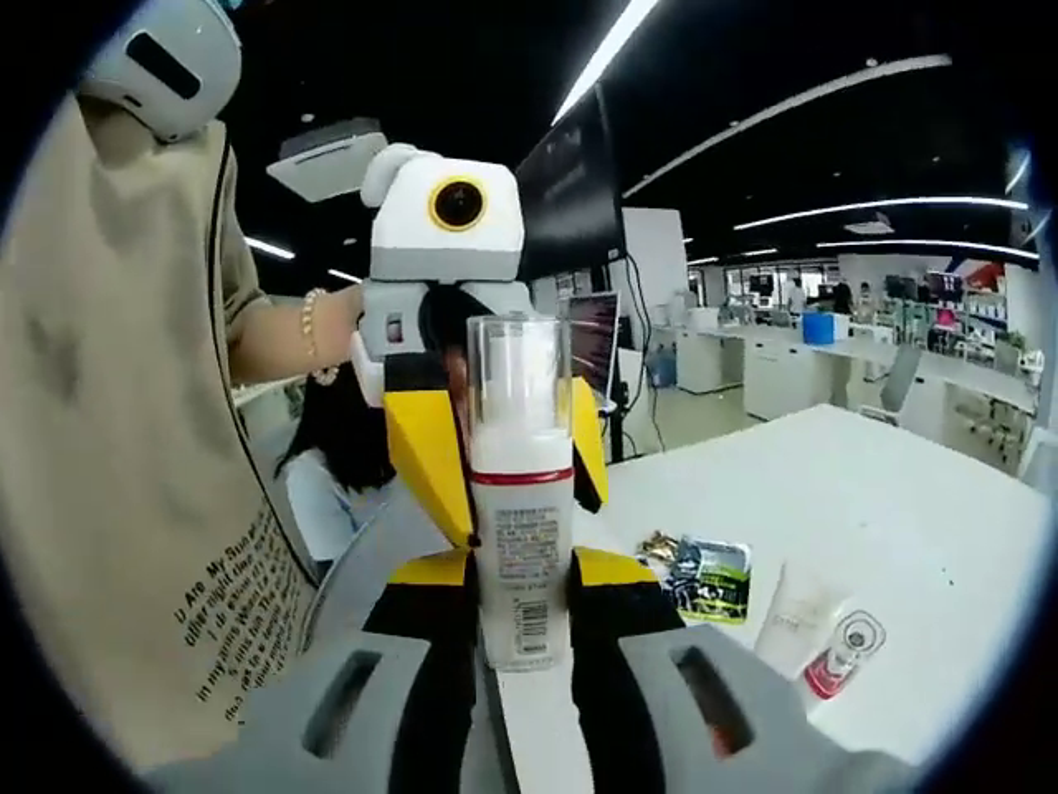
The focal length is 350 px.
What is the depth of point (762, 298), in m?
4.410
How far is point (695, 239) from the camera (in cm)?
472.7
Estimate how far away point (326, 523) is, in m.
0.575
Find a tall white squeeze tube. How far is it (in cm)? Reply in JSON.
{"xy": [519, 354], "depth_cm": 8.4}
